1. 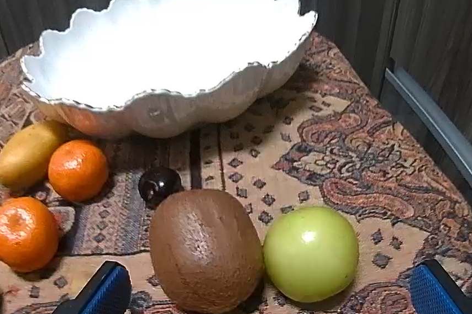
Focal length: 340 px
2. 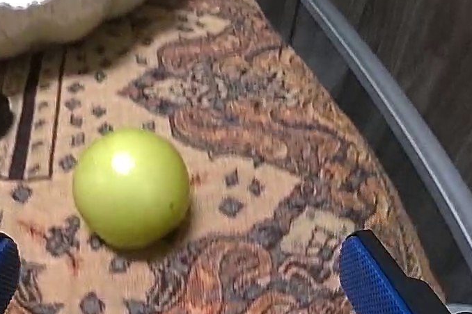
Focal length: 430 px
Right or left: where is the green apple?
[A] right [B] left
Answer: [B]
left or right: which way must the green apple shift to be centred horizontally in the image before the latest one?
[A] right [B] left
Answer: [B]
